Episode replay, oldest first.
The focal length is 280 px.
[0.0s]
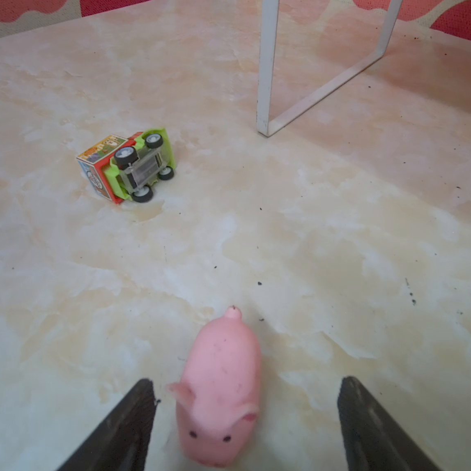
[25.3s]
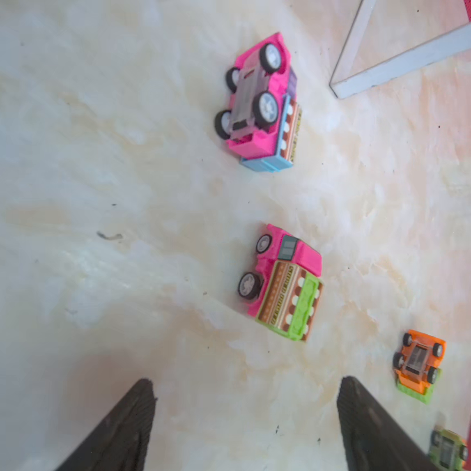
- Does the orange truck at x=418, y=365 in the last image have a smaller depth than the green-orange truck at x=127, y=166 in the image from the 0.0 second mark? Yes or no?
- No
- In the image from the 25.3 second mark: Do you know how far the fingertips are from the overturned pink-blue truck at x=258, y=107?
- 10.5 centimeters
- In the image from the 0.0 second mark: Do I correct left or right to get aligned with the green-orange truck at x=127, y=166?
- Left
